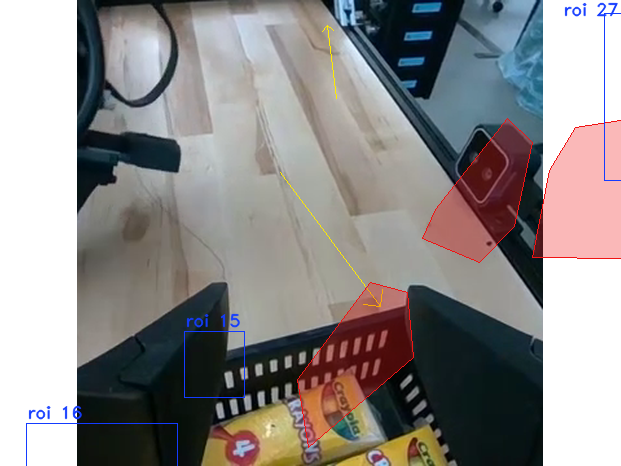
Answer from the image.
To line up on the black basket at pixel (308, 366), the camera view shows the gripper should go down.
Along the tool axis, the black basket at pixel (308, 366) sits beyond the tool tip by 69 mm.
